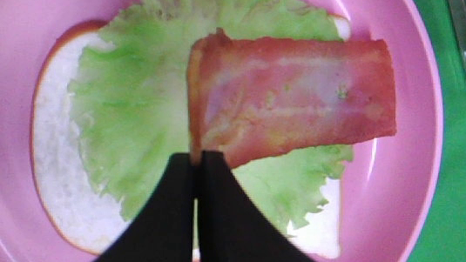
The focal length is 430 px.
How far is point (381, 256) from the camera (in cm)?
19.5
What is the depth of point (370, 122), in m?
0.181
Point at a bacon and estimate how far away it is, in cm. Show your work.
Position in the image: (267, 96)
Edges: (290, 39), (292, 149)
Size in pixels = sqrt((292 - 290)^2 + (149 - 39)^2) = 110 px
True size: about 4.4 cm
Depth = focal length * true size / size in pixels = 430 * 4.4 / 110 = 17.2 cm
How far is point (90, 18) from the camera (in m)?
0.177
